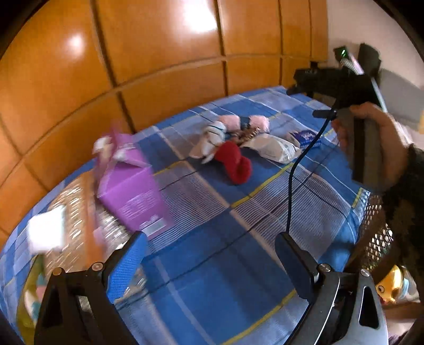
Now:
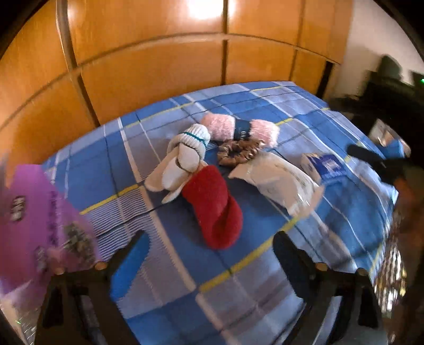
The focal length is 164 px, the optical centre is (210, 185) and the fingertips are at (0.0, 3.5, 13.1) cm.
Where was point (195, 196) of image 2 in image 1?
[222, 156]
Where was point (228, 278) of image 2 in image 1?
[249, 199]
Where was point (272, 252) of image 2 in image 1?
[273, 184]
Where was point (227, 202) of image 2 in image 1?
[241, 157]
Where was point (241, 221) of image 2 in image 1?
[251, 166]
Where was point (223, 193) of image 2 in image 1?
[238, 152]
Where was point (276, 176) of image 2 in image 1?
[268, 142]
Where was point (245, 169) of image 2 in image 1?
[249, 142]
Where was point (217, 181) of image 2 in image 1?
[234, 147]
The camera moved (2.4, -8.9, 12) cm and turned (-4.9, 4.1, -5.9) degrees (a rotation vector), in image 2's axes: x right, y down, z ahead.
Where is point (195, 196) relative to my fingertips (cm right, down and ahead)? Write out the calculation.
Same point in image 1: (222, 156)
Lens distortion: small
With the camera's turn undone = (222, 156) rotated by (4.9, -4.1, 5.9) degrees = (214, 142)
Shift in y = 142 - 196 = -54 px
Pixels from centre = 142 - 185 = -43 px
Depth = (focal length × move down - pixels from centre × move ahead) / shift = (164 × (-8.9) - (-43) × 12) / (-54) = (-1459.6 - (-516)) / (-54) = -943.6 / (-54) = 17.5 cm
Right of the camera = (x - centre x) × depth / focal length = (195 - 210) × 17.5 / 164 = -1.6 cm
Down from the camera = (y - centre y) × depth / focal length = (196 - 185) × 17.5 / 164 = 1.2 cm
Offset = (right, down, depth) - fingertips = (-1.6, 1.2, 17.5) - (0.0, 3.5, 13.1) = (-1.6, -2.3, 4.4) cm
If I closed now, would that point be between the fingertips? no
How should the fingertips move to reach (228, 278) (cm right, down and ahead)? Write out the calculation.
Same point in image 1: (249, 199)
Lens distortion: too large to triangulate
Depth ≈ 14.7 cm
Right of the camera ≈ 1.8 cm
Down from the camera ≈ 9.5 cm
Offset = (right, down, depth) - fingertips = (1.8, 9.5, 14.7) - (0.0, 3.5, 13.1) = (1.8, 6.0, 1.6) cm
If I closed now, would that point be between the fingertips? no
